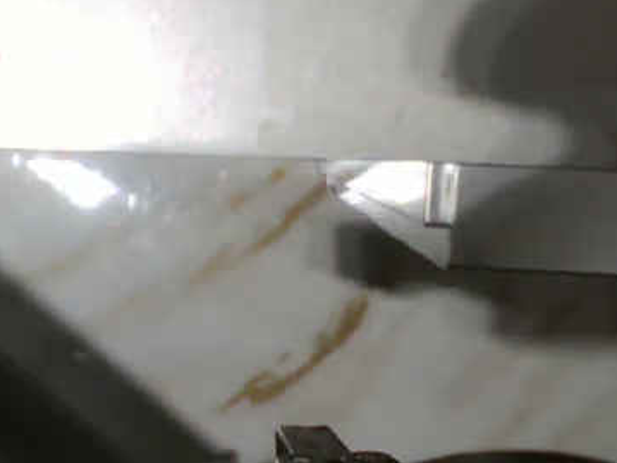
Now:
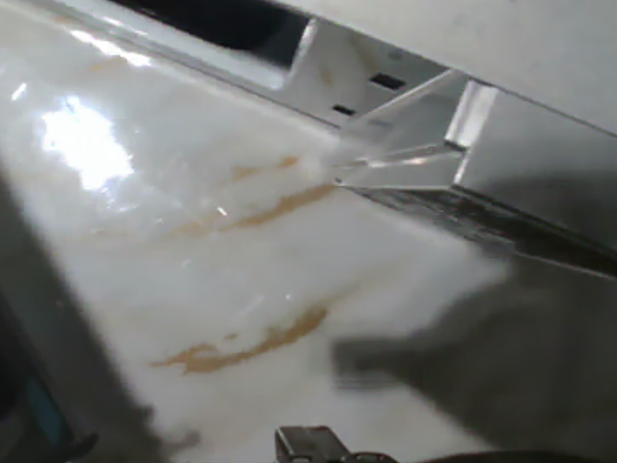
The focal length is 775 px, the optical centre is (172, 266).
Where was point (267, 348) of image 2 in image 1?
[321, 357]
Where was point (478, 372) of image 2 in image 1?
[533, 310]
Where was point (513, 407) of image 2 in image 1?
[578, 332]
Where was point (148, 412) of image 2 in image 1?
[230, 452]
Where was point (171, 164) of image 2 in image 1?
[169, 216]
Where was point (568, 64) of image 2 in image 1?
[520, 120]
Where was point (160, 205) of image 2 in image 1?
[173, 258]
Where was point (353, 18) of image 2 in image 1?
[295, 146]
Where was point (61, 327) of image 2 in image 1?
[120, 402]
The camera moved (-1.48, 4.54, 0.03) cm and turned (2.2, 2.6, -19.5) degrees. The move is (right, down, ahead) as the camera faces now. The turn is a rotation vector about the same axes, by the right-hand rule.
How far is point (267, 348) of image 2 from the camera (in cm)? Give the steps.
Same point in image 1: (321, 357)
Lens distortion: small
With the camera's turn undone = (321, 357) rotated by (-2.2, -2.6, 19.5) degrees = (243, 425)
Parallax in y = 425 - 348 = 77 px
Pixels from centre = 425 - 266 = 159 px
Depth = (focal length * move down - pixels from centre * move ahead) / parallax = (775 * 4.54 - 159 * 0.03) / 77 = (3518.5 - 4.77) / 77 = 3513.73 / 77 = 45.6 cm
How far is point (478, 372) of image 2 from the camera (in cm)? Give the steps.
Same point in image 1: (533, 310)
Lens distortion: small
With the camera's turn undone = (533, 310) rotated by (-2.2, -2.6, 19.5) degrees = (454, 449)
Parallax in y = 449 - 372 = 77 px
Pixels from centre = 449 - 266 = 183 px
Depth = (focal length * move down - pixels from centre * move ahead) / parallax = (775 * 4.54 - 183 * 0.03) / 77 = (3518.5 - 5.49) / 77 = 3513.01 / 77 = 45.6 cm
